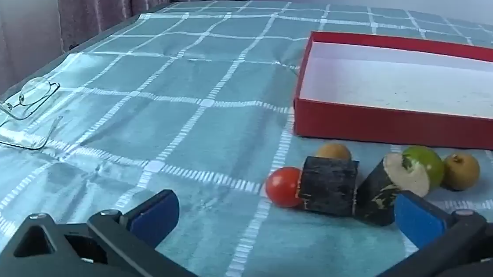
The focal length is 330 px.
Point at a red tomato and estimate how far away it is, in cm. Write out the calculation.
Position in the image: (282, 187)
Edge pixels: (282, 168), (282, 207)
Size in pixels = 207 - 168 = 39 px
Actual size ≈ 2.5 cm
Distance from the camera = focal length × actual size / size in pixels = 330 × 2.5 / 39 = 21.2 cm
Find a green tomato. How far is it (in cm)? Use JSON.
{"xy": [426, 163], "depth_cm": 20.0}
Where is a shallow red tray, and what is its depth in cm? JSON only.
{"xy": [442, 135], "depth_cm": 24.6}
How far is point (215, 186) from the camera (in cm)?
21.6
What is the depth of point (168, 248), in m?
0.166
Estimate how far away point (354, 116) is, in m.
0.249
